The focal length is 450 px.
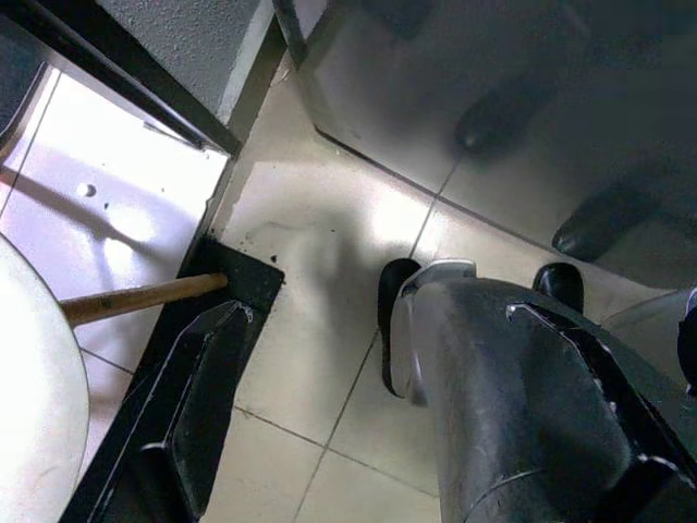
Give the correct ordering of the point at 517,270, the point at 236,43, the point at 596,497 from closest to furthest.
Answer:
the point at 596,497 < the point at 236,43 < the point at 517,270

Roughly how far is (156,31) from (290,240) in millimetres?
312

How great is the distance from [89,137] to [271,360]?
1.238 ft

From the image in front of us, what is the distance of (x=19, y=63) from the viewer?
55.2 cm

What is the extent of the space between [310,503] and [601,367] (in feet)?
2.185

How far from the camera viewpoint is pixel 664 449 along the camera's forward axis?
6.3 centimetres

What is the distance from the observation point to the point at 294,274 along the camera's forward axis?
619 millimetres

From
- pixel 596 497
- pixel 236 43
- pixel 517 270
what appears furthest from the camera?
pixel 517 270

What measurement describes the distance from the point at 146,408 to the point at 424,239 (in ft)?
1.829

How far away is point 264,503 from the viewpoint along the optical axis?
0.643 meters

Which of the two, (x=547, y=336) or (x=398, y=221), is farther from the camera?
(x=398, y=221)

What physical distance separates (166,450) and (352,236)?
55.2 centimetres

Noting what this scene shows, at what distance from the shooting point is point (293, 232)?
618 millimetres

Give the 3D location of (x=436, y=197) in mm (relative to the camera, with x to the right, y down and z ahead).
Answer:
(115, -86, 607)

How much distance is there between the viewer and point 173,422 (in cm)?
6.9

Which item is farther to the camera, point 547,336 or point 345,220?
point 345,220

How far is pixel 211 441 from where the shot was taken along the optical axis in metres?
0.085

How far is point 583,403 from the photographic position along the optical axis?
0.079 m

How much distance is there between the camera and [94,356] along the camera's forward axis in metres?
0.582

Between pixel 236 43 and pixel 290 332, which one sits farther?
pixel 290 332

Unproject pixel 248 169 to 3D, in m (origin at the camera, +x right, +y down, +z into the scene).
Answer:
(-0.143, -0.126, 0.613)

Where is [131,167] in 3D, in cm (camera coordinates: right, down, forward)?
(-28.3, -11.9, 56.5)

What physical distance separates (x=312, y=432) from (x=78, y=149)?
1.611 ft
